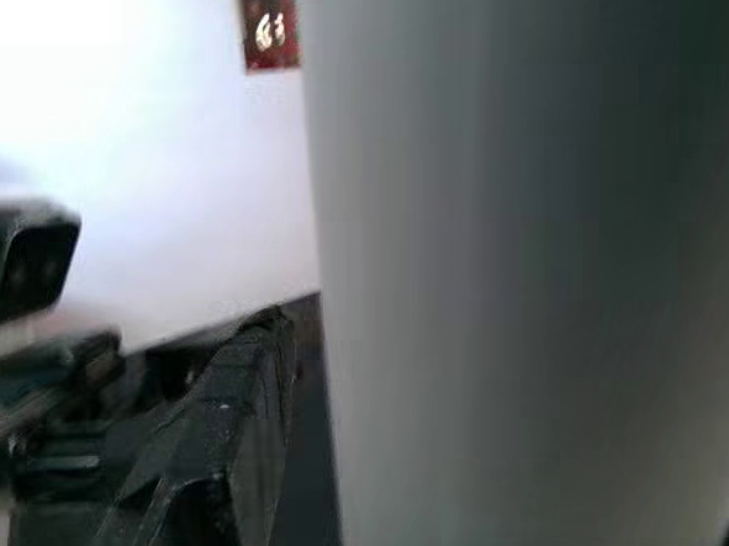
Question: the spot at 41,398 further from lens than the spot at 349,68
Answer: Yes.

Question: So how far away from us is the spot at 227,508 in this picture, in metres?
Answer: 0.06 m.

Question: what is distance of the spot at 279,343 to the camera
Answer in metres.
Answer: 0.09 m.

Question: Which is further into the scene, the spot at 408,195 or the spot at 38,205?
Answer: The spot at 38,205.

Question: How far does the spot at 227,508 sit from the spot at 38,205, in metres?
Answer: 0.15 m.

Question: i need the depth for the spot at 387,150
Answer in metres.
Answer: 0.05 m.

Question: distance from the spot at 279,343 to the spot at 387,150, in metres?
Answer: 0.05 m.

